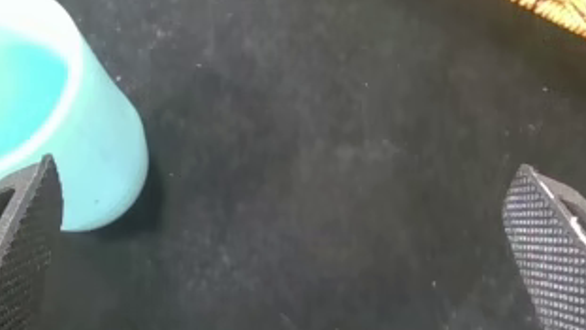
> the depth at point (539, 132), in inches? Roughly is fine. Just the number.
11
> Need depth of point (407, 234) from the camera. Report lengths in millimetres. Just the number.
267
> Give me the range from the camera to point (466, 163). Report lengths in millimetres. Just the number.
276
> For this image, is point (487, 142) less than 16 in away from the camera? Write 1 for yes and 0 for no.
1
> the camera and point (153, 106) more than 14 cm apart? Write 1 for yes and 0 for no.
1
